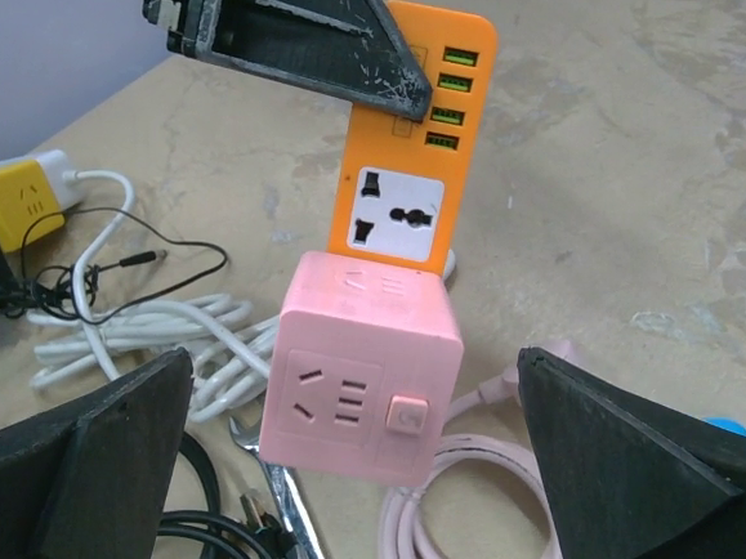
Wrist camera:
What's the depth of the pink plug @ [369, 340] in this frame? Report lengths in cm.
17.1 cm
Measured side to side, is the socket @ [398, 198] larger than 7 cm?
no
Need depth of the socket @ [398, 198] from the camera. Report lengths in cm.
21.7 cm
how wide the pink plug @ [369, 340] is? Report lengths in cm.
5.7 cm
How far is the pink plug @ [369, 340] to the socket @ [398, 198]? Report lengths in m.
0.067 m
